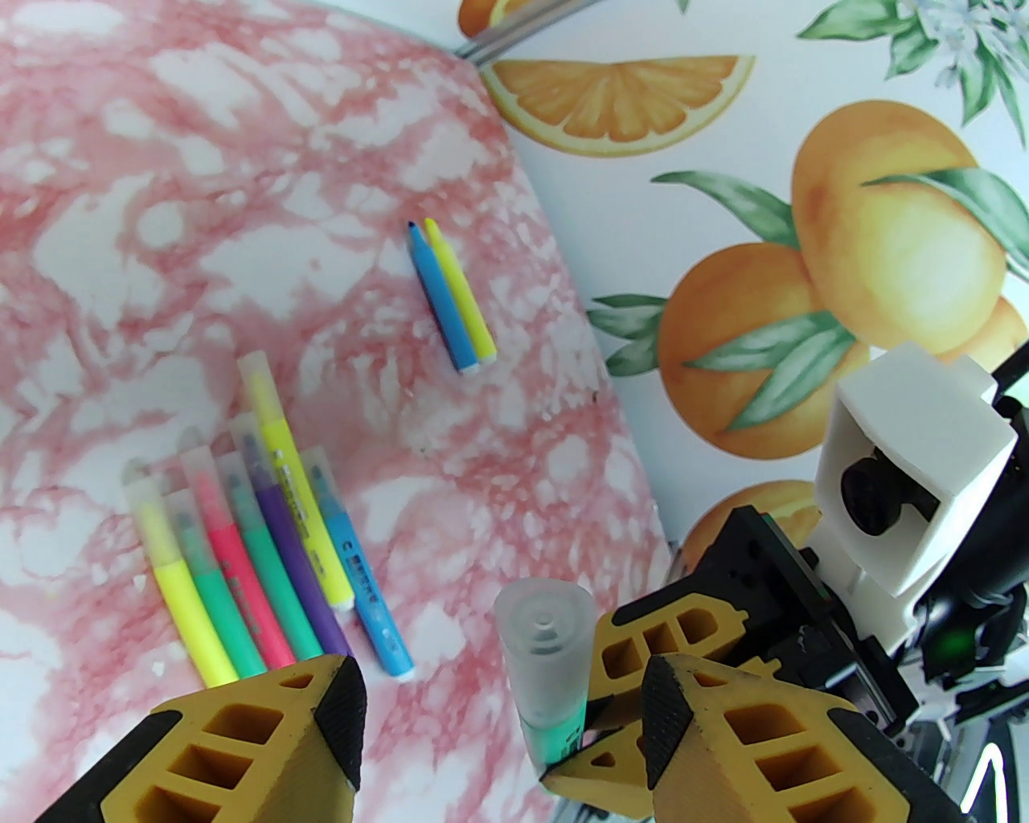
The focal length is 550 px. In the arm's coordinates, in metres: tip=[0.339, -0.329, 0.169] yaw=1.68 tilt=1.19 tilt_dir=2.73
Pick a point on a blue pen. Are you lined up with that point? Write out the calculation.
Blue pen: pixel (462, 353)
Where the gripper would land if lowered straight down: (471, 665)
Offset right in the picture ≈ 0.170 m
Offset up in the picture ≈ 0.213 m
Picture right, in the arm's axes = (cos(yaw), sin(yaw)) = (cos(1.68), sin(1.68)) = (-0.109, 0.994)
Picture up, in the arm's axes = (-sin(yaw), cos(yaw)) = (-0.994, -0.109)
Move = offset right × picture right + offset up × picture up = 0.170 × (-0.109, 0.994) + 0.213 × (-0.994, -0.109) = (-0.230, 0.146) m
New position = tip + move = (0.339, -0.329) + (-0.230, 0.146) = (0.109, -0.183) m
Length of the move = √((-0.230)² + 0.146²) = 0.272 m
Lined up (within 0.02 m)? 0.272 ≥ 0.02, so no
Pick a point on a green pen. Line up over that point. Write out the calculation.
Green pen: pixel (209, 579)
Where the gripper would land if lowered straight down: (471, 665)
Offset right in the picture ≈ 0.012 m (measured in the arm's xy plane; from this camera angle, the point appears left of the landing spot)
Offset up in the picture ≈ 0.029 m
Picture right, in the arm's axes = (cos(yaw), sin(yaw)) = (cos(1.68), sin(1.68)) = (-0.109, 0.994)
Picture up, in the arm's axes = (-sin(yaw), cos(yaw)) = (-0.994, -0.109)
Move = offset right × picture right + offset up × picture up = 0.012 × (-0.109, 0.994) + 0.029 × (-0.994, -0.109) = (-0.030, 0.009) m
New position = tip + move = (0.339, -0.329) + (-0.030, 0.009) = (0.309, -0.320) m
Length of the move = √((-0.030)² + 0.009²) = 0.031 m
Lined up already (within 0.02 m)? 0.031 ≥ 0.02, so no
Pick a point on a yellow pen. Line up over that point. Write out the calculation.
Yellow pen: pixel (255, 370)
Where the gripper would land if lowered straight down: (471, 665)
Offset right in the picture ≈ 0.019 m (measured in the arm's xy plane; from this camera angle, the point appears left of the landing spot)
Offset up in the picture ≈ 0.132 m
Picture right, in the arm's axes = (cos(yaw), sin(yaw)) = (cos(1.68), sin(1.68)) = (-0.109, 0.994)
Picture up, in the arm's axes = (-sin(yaw), cos(yaw)) = (-0.994, -0.109)
Move = offset right × picture right + offset up × picture up = 0.019 × (-0.109, 0.994) + 0.132 × (-0.994, -0.109) = (-0.133, 0.004) m
New position = tip + move = (0.339, -0.329) + (-0.133, 0.004) = (0.206, -0.325) m
Length of the move = √((-0.133)² + 0.004²) = 0.133 m
Lined up already (within 0.02 m)? 0.133 ≥ 0.02, so no
